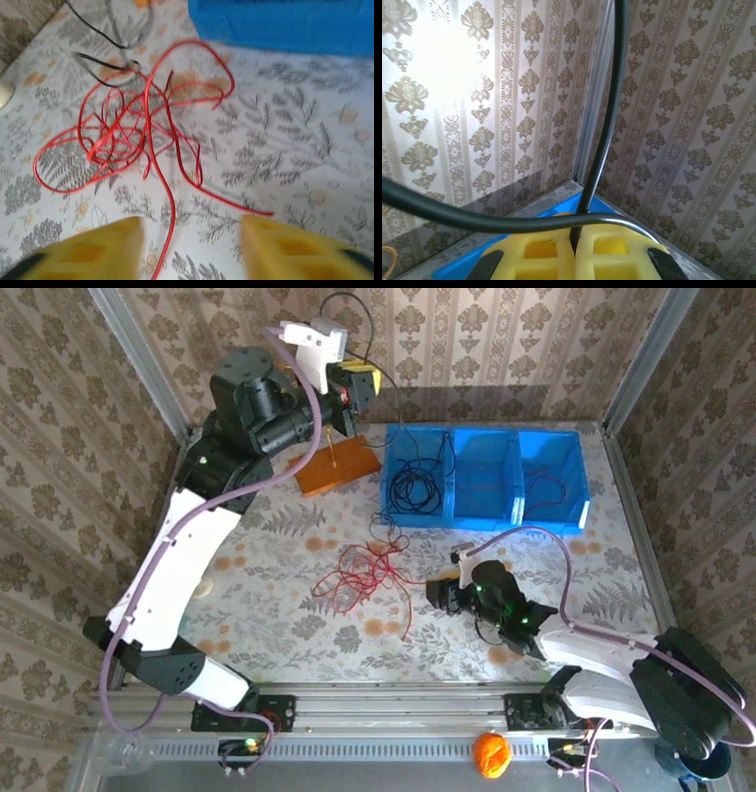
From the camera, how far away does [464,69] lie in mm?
473

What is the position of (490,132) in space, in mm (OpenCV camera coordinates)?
(-209, -20, 590)

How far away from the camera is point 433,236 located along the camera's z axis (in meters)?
0.59

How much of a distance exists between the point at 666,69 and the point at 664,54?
43 millimetres

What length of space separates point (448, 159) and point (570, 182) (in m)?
0.53

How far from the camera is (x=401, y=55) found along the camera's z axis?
385 mm

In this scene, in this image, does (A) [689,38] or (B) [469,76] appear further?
(A) [689,38]

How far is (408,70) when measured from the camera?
402 millimetres

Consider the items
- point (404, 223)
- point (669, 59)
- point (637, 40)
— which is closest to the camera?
point (404, 223)

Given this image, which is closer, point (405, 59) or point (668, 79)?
point (405, 59)

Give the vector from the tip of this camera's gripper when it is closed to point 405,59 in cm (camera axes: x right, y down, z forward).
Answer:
(-29.0, -17.5, 29.8)

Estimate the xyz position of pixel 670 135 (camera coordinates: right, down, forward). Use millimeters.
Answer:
(308, -17, 703)

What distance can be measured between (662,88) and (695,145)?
19.5cm

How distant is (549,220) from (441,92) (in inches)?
19.14

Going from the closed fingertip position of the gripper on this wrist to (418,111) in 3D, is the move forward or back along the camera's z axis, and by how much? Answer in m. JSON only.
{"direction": "forward", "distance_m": 0.349}

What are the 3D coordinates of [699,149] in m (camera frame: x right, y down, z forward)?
(0.374, 0.025, 0.657)

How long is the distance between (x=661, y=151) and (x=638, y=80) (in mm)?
242

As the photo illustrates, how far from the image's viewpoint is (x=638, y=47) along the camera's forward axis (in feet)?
2.28

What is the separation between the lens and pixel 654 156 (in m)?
0.76

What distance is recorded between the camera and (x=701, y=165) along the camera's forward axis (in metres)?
0.66

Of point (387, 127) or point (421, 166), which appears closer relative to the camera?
point (387, 127)

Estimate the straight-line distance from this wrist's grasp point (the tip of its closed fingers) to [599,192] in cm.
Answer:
90.6

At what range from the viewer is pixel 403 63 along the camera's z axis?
1.287 ft

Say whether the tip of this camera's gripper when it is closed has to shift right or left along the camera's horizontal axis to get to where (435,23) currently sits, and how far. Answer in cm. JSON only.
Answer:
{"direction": "left", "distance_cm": 24.5}

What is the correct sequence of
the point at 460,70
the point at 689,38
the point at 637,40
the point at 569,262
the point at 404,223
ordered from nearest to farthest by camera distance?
the point at 569,262 < the point at 460,70 < the point at 404,223 < the point at 689,38 < the point at 637,40

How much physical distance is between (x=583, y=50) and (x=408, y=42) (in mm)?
476

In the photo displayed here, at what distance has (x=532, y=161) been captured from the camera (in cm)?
76.8
